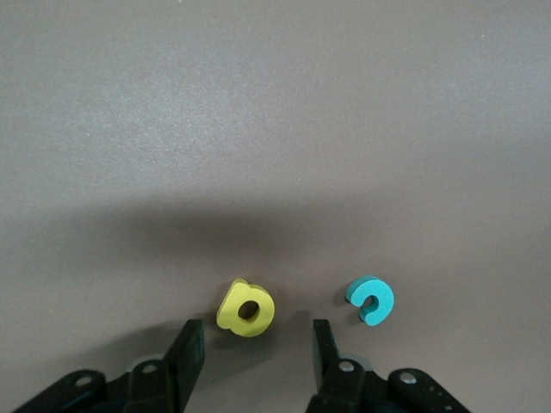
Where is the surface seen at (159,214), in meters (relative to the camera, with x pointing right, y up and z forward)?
(-0.055, -0.002, 0.154)

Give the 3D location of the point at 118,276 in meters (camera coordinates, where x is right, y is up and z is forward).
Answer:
(-0.074, -0.031, 0.153)

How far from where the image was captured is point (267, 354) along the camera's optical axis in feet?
0.567

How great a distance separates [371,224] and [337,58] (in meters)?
0.087

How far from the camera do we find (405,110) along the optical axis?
0.578ft

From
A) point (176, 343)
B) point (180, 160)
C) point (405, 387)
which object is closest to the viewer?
point (405, 387)

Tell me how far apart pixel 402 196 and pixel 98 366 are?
0.570 ft

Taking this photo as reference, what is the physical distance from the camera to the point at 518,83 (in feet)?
0.625

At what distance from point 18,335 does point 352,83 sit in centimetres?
19.5

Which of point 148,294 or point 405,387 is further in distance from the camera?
point 148,294

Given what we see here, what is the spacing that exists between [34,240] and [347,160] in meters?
0.149

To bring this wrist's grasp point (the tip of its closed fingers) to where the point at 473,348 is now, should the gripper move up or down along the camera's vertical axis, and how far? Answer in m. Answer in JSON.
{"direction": "down", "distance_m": 0.022}

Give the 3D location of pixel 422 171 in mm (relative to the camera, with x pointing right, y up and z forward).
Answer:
(79, 21, 182)

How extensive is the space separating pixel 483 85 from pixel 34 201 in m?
0.234

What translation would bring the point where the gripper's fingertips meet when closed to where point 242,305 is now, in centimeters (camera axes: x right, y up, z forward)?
(-0.8, 1.5, 0.2)

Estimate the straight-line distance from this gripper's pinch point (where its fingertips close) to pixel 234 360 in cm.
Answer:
1.9

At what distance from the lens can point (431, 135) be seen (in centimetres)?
18.1

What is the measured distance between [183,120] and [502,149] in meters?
0.179

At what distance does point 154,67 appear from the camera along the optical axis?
14.7 cm

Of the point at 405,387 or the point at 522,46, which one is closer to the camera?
the point at 405,387

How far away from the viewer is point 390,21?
170mm

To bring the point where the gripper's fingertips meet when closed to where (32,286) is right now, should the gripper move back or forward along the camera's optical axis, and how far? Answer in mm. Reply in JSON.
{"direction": "back", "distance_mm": 19}

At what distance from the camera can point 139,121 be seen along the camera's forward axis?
0.148 meters

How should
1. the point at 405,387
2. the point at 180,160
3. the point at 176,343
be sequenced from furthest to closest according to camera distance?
1. the point at 180,160
2. the point at 176,343
3. the point at 405,387

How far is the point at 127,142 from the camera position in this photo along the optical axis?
0.148 m

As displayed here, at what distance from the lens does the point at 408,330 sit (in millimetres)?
191
